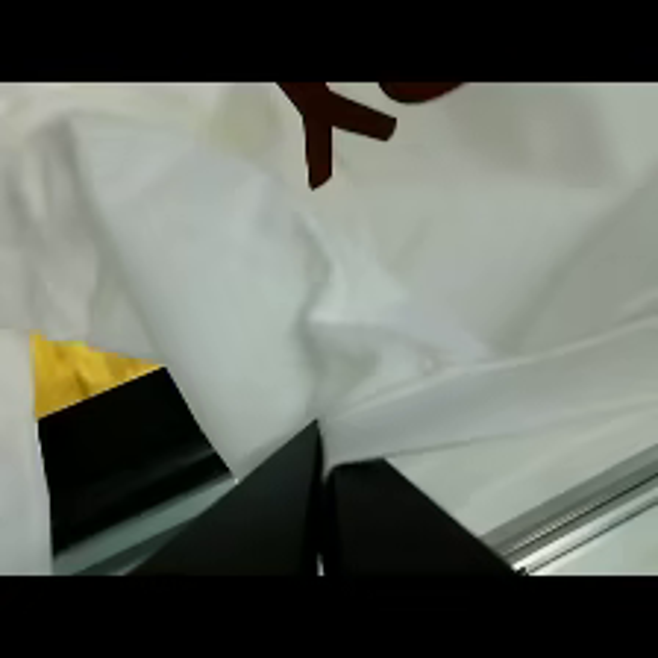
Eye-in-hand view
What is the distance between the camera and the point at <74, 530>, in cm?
Around 35.6 centimetres.
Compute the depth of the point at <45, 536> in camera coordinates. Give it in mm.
It's roughly 347 millimetres from the lens.
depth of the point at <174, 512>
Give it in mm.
Close to 367 millimetres.
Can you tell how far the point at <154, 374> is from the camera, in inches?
It's 13.7 inches away.
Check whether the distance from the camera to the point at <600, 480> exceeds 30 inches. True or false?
false
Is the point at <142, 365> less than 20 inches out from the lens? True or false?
true
